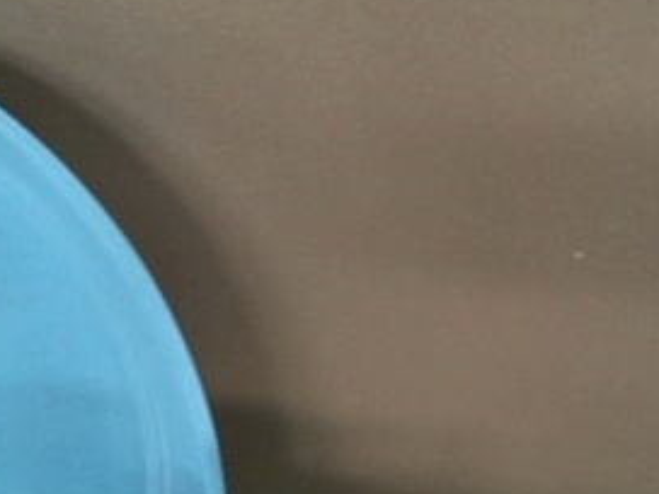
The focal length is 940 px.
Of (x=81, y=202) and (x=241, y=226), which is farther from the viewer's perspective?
(x=241, y=226)

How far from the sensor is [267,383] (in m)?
0.194

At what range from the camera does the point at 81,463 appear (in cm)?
19.6

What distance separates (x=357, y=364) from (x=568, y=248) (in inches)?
1.90

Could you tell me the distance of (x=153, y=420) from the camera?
19.0cm

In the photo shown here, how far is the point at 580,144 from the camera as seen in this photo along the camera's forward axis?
177 mm

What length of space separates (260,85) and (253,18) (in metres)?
0.013

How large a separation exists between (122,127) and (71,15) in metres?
0.023

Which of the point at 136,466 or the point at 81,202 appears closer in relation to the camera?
the point at 81,202

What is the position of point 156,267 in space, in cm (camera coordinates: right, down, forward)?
(-3.5, 0.4, 19.1)

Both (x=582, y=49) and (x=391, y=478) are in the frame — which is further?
(x=391, y=478)

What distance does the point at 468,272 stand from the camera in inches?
7.27

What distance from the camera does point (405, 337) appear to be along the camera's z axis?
7.44 inches

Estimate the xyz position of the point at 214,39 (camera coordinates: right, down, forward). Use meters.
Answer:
(-0.022, -0.040, 0.180)

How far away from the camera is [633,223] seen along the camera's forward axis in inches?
7.06

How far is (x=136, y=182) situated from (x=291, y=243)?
0.033 m

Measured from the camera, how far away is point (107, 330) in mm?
188

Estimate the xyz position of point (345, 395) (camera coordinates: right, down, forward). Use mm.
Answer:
(3, 31, 193)

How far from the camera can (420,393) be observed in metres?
0.191

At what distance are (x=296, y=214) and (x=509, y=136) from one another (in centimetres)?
4.4

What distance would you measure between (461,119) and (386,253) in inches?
1.18
